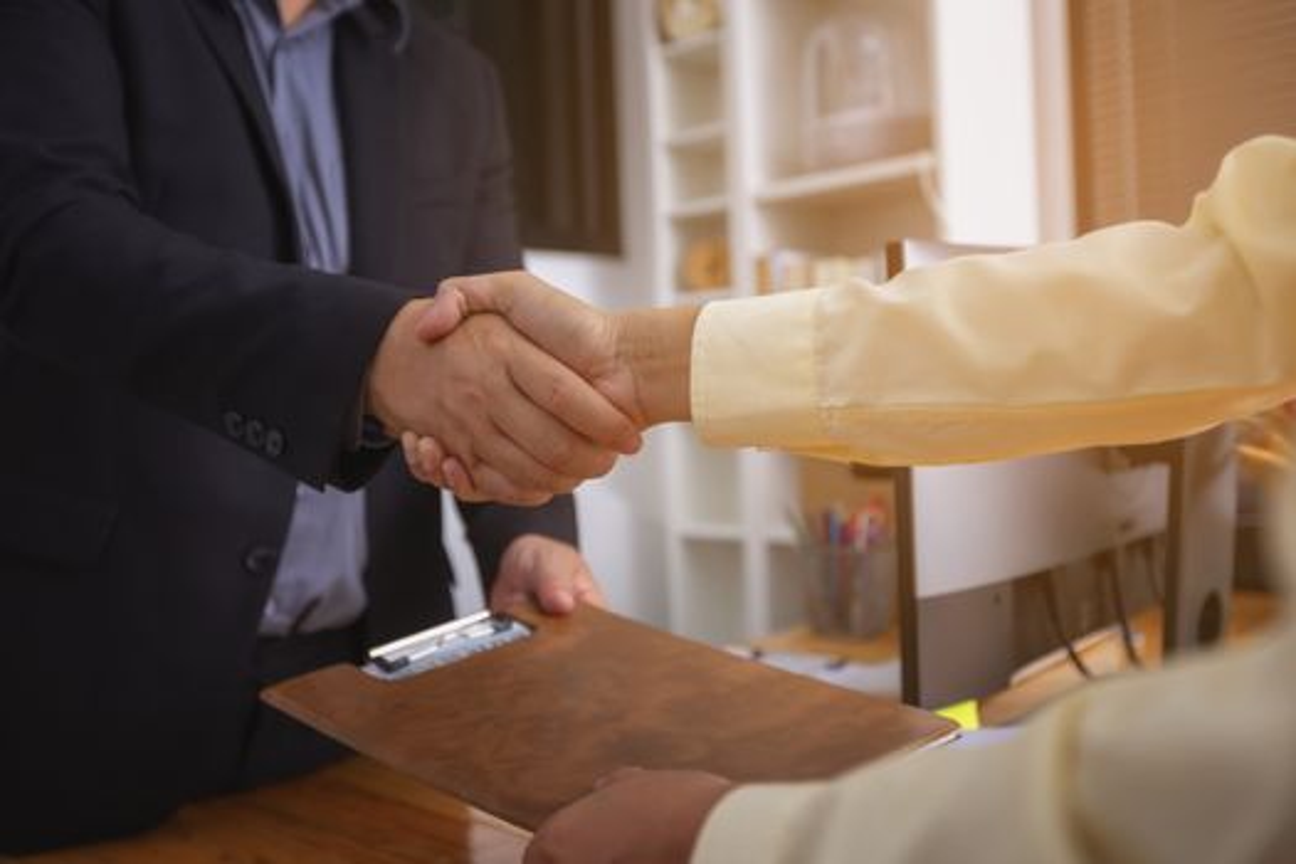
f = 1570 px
Estimate the physical length of the brown clipboard @ <598, 714> from the picture. Answer in a sentence.
Answer: Physically, the brown clipboard @ <598, 714> is about 33.6 cm in length.
Give me the depth of the clipboard metal clip. Answer in a sentence.
Answer: Relative to the camera, the clipboard metal clip sits at a depth of 85.0 cm.
